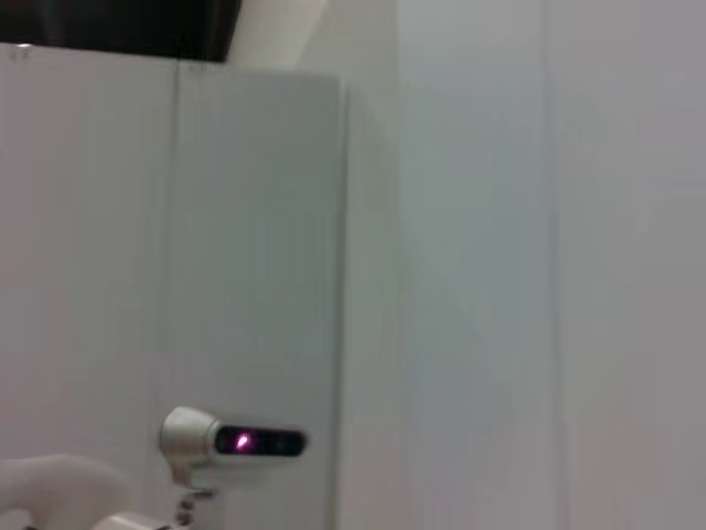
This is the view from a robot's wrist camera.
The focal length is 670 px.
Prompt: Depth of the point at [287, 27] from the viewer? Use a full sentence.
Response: The scene depth at the point at [287, 27] is 1.727 metres.

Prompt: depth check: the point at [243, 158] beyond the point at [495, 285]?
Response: yes

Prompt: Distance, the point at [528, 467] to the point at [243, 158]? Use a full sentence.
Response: The point at [528, 467] and the point at [243, 158] are 0.791 metres apart.

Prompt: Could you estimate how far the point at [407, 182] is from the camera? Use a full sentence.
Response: From where the picture was taken, the point at [407, 182] is about 0.981 metres away.

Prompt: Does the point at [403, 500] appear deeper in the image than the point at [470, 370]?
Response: yes

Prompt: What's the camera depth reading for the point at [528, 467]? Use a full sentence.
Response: The estimated depth of the point at [528, 467] from the camera is 0.680 metres.

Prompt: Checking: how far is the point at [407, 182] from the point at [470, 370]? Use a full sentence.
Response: distance from the point at [407, 182] to the point at [470, 370] is roughly 0.316 metres

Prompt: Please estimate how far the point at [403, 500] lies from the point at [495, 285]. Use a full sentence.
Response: From the point at [403, 500] to the point at [495, 285] it is 0.389 metres.

